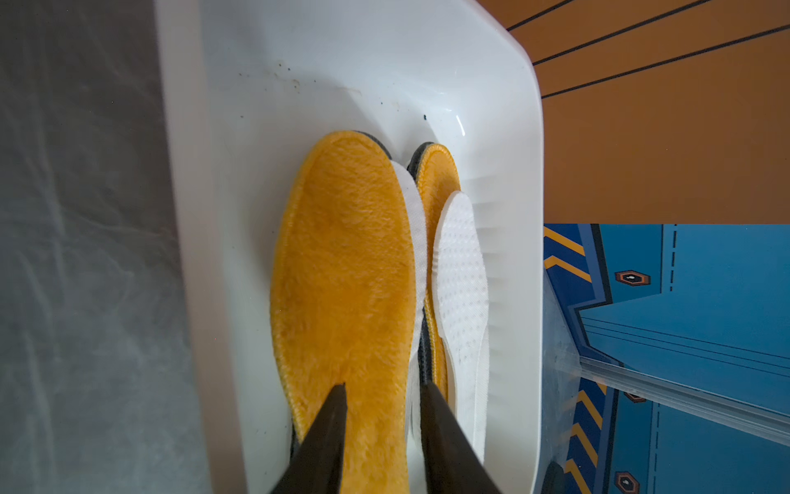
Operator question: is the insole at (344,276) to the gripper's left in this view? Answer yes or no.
yes
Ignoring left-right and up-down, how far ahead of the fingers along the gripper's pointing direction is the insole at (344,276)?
~4.5 centimetres
